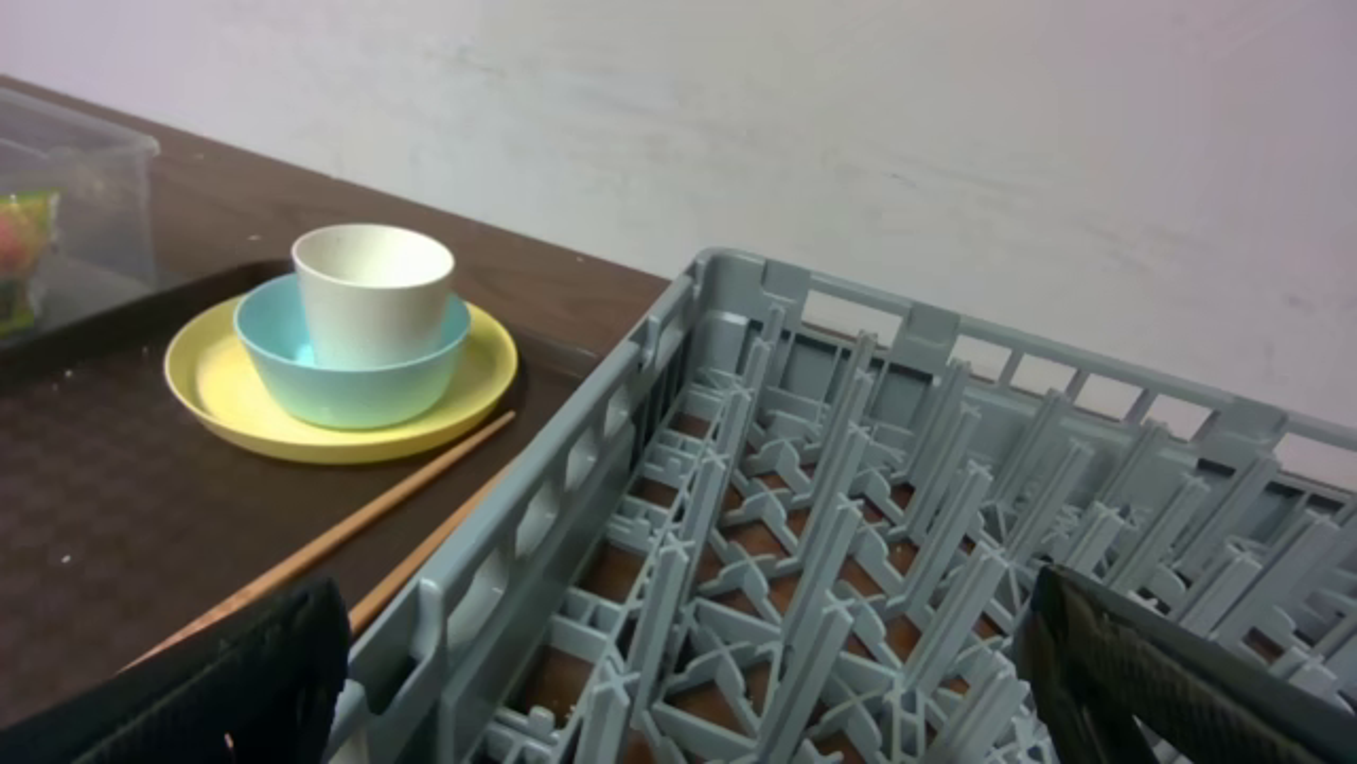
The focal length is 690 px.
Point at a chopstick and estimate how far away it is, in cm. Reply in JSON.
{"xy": [308, 554], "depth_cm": 29.0}
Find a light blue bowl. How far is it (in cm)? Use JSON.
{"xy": [365, 400], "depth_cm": 34.8}
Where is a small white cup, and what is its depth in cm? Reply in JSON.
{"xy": [374, 268], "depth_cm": 36.9}
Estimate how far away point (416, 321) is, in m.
0.35
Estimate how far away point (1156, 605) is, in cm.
35.5
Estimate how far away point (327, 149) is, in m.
0.69
